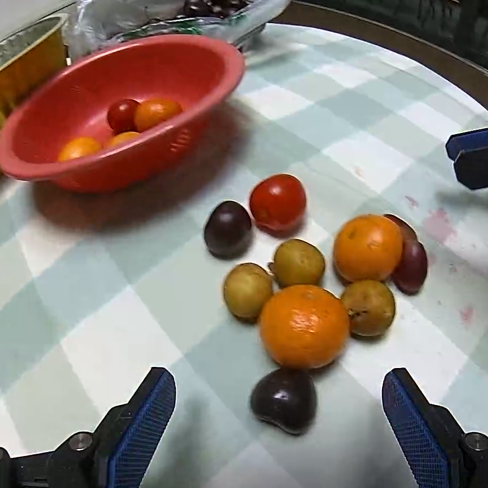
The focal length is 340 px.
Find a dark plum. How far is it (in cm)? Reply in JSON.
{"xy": [282, 399], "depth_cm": 12.8}
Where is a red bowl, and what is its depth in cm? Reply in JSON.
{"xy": [76, 111], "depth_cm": 23.6}
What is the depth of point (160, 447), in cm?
13.5
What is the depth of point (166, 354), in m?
0.158
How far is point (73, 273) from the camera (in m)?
0.178
